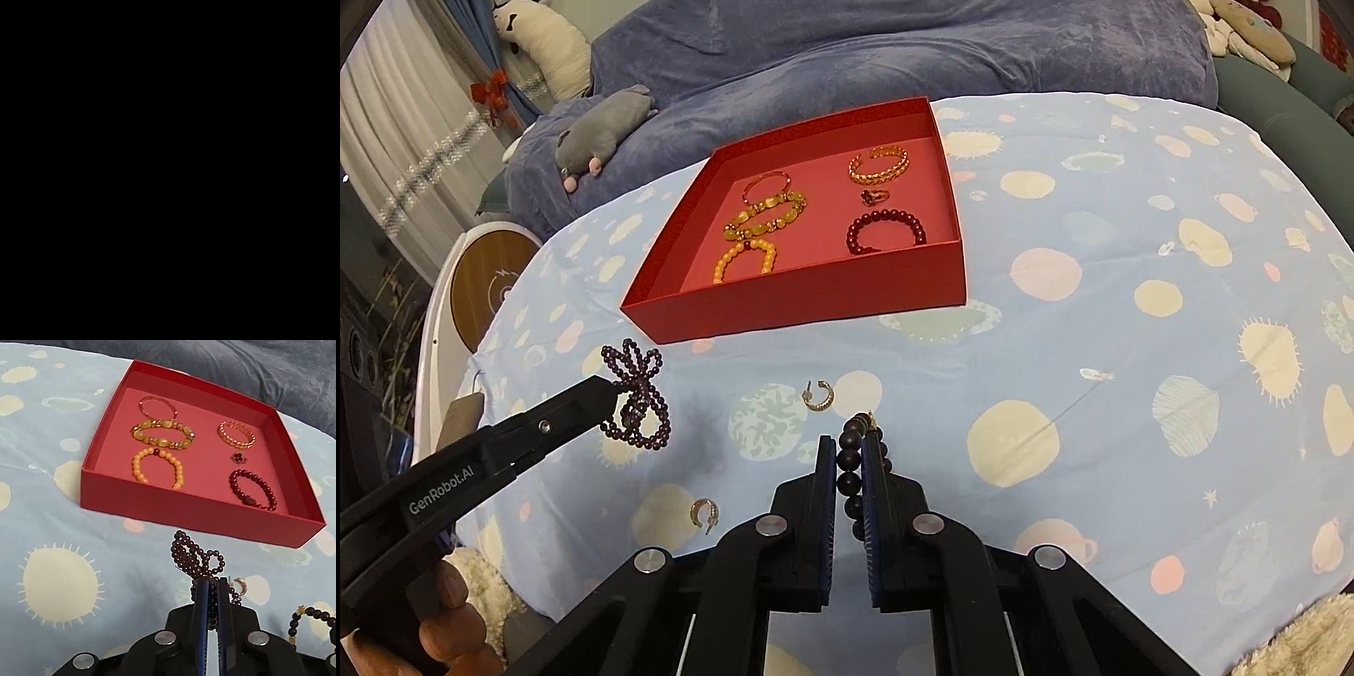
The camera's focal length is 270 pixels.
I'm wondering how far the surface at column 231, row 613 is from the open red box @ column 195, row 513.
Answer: 5.7 inches
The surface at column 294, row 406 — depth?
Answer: 35.1 inches
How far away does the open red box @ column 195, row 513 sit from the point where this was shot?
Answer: 9.0 inches
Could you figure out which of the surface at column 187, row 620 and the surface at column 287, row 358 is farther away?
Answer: the surface at column 287, row 358
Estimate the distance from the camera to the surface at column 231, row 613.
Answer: 3.5 inches
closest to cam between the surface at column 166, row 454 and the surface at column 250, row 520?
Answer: the surface at column 250, row 520
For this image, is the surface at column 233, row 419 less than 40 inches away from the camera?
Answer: yes
